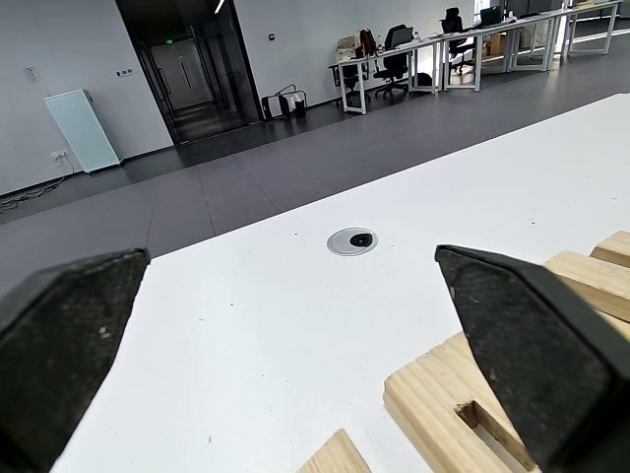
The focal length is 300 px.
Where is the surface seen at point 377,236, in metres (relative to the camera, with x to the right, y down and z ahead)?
(0.083, -0.015, 0.381)

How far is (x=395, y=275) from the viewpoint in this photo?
12.20 inches

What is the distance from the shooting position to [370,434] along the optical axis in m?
0.18

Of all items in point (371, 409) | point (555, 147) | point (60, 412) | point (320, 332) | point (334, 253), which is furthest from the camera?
point (555, 147)

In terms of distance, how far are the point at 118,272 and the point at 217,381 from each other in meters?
0.19

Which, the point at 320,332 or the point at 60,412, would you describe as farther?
the point at 320,332

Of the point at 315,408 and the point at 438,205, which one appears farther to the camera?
the point at 438,205

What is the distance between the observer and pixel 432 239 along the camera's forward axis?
0.35 metres

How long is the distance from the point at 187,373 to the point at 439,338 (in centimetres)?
20.9

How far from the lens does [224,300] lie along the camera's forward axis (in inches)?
13.12

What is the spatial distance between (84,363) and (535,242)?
0.38 meters

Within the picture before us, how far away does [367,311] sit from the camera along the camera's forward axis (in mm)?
274

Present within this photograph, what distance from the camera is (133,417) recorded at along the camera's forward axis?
0.23m

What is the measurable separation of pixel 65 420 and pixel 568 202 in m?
0.48

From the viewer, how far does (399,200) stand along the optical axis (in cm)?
46.4

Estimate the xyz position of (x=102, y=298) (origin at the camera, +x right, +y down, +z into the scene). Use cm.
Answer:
(-5.2, 1.2, 7.4)

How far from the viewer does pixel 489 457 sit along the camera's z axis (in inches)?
5.48

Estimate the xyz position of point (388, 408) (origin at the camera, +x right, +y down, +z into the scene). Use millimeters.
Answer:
(48, 102, 191)

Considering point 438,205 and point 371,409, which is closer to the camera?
point 371,409

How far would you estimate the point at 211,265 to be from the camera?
407 millimetres

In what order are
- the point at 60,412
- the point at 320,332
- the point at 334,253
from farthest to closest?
the point at 334,253, the point at 320,332, the point at 60,412

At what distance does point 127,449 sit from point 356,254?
0.27m

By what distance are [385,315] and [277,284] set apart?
13.0cm
